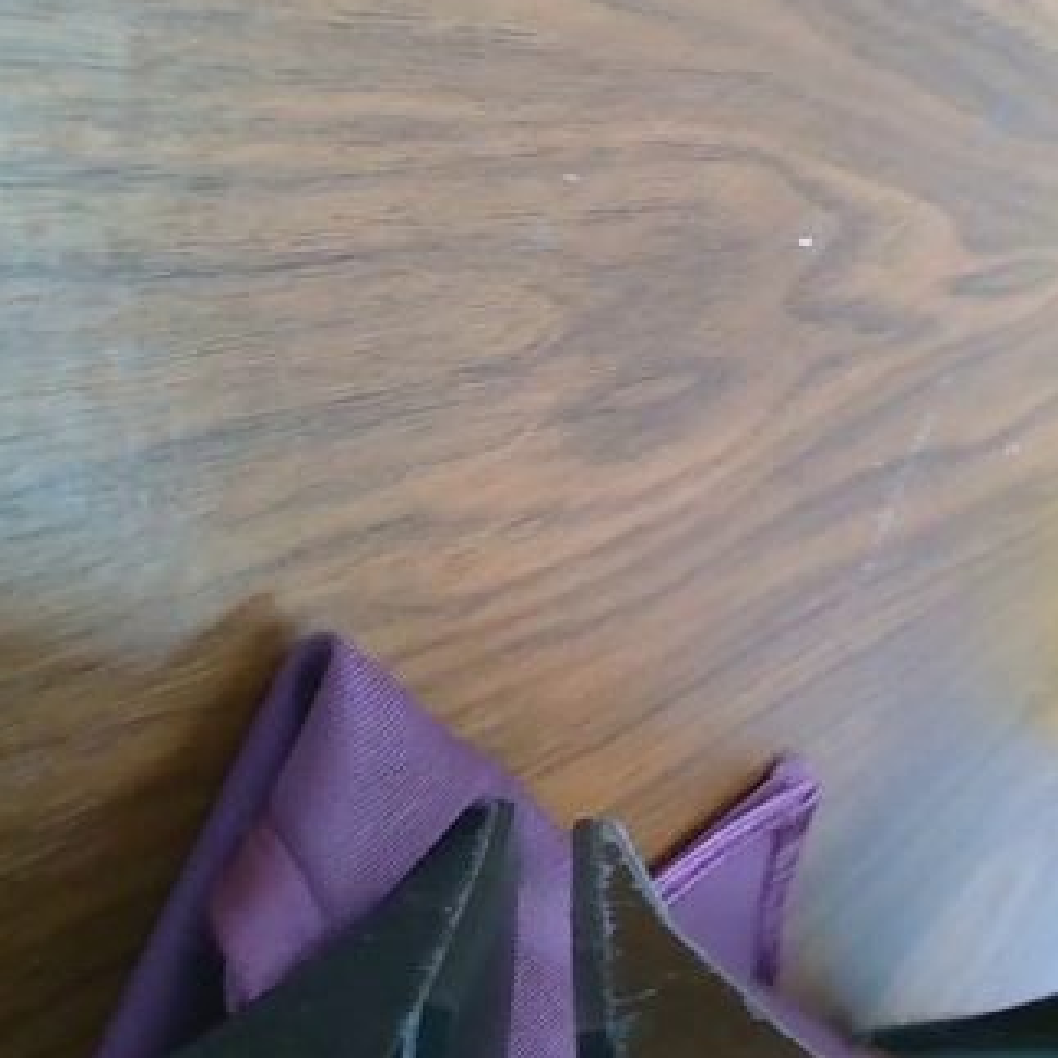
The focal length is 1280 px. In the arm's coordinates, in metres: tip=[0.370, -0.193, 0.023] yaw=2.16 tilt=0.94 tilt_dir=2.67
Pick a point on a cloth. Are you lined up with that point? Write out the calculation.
Cloth: at (352, 781)
Going straight down, the gripper lands at: (524, 832)
Error right in the picture ≈ -0.022 m
Error up in the picture ≈ 0.017 m
Picture right, in the arm's axes = (cos(yaw), sin(yaw)) = (cos(2.16), sin(2.16)) = (-0.556, 0.831)
Picture up, in the arm's axes = (-sin(yaw), cos(yaw)) = (-0.831, -0.556)
Move = error right × picture right + error up × picture up = -0.022 × (-0.556, 0.831) + 0.017 × (-0.831, -0.556) = (-0.002, -0.028) m
Goal = tip + move = (0.370, -0.193) + (-0.002, -0.028) = (0.368, -0.221) m
Distance to move = √((-0.002)² + (-0.028)²) = 0.028 m
Lined up (within 0.02 m)? 0.028 ≥ 0.02, so no
